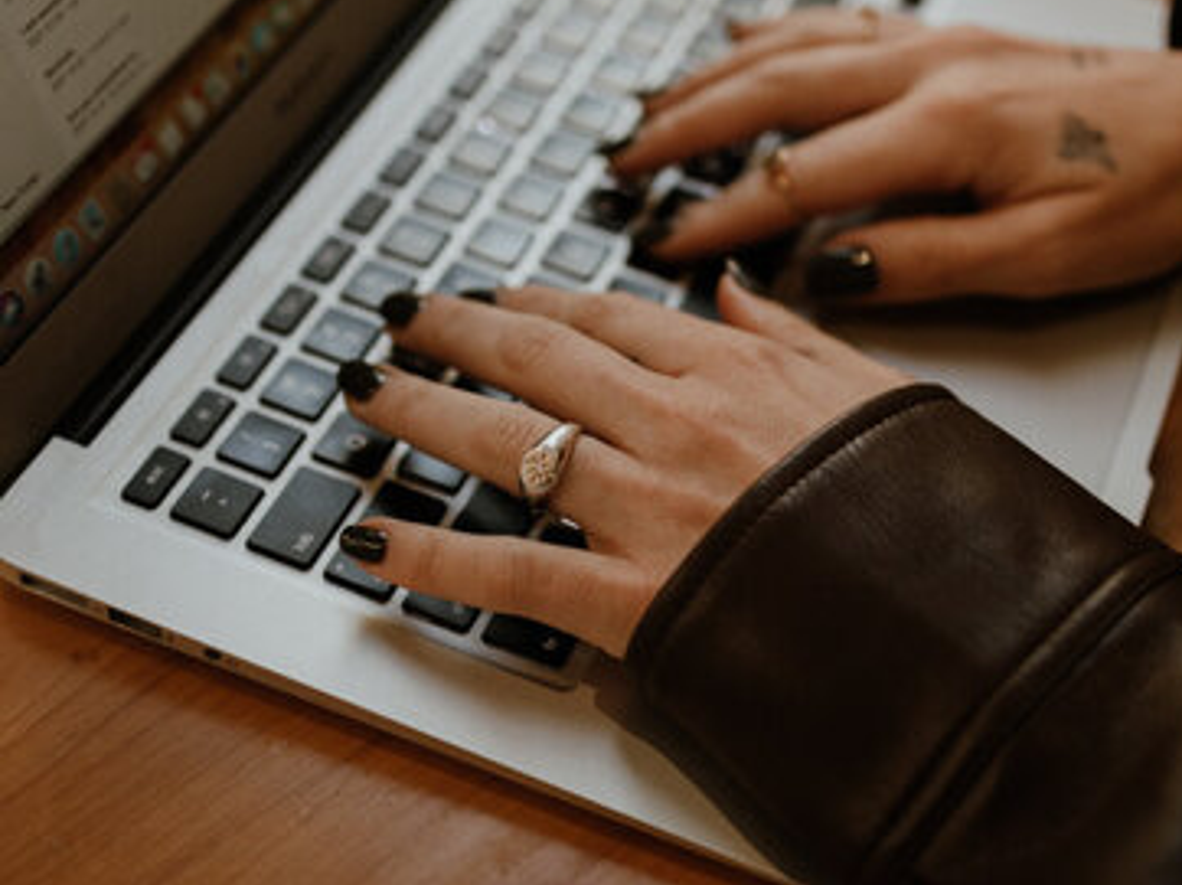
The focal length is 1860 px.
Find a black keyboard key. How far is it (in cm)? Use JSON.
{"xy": [305, 517], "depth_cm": 46.1}
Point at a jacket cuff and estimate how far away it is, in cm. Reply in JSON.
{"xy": [876, 628], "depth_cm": 41.5}
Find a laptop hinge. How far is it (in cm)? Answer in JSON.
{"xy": [272, 194], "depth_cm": 52.3}
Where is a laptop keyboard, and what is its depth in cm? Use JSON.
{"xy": [475, 236], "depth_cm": 51.7}
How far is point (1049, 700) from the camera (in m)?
0.406
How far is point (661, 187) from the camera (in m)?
0.533
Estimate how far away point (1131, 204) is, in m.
0.507
